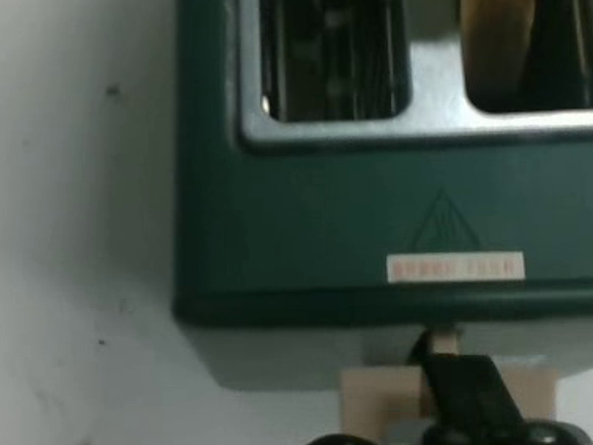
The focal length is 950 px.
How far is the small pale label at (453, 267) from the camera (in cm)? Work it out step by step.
Real size ≈ 3.0 cm
Endpoints: (386, 269), (524, 265)
Size in the image = √((524 − 386)² + (269 − 265)²) = 138 px
Depth = focal length × real size / size in the image = 950 × 3.0 / 138 = 20.7 cm
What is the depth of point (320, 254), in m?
0.21
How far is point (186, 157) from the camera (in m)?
0.22
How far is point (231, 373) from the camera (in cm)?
29.7
